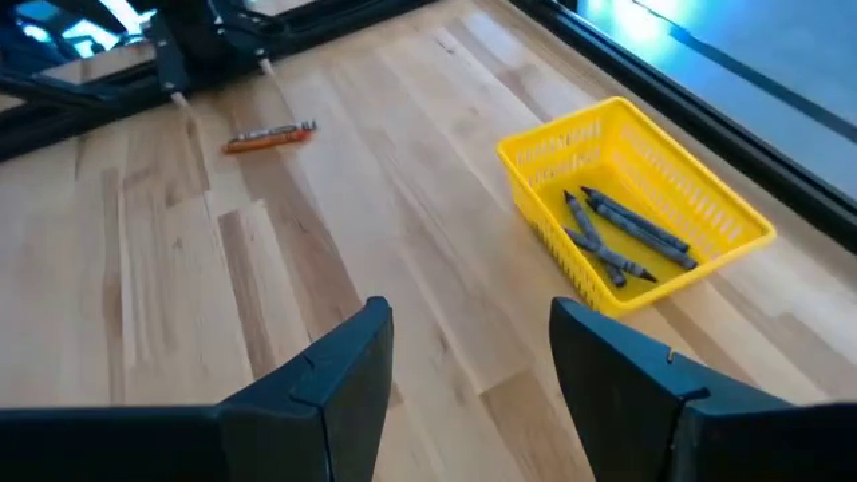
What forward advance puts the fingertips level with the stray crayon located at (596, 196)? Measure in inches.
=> 9.4in
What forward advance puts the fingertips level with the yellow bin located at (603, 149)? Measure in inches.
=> 10.6in
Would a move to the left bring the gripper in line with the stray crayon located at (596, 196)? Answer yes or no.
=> No
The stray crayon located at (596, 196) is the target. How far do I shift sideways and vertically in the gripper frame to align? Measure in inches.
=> Right 4.6in and down 1.3in
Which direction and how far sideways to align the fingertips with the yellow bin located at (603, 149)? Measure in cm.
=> Right 12.7cm
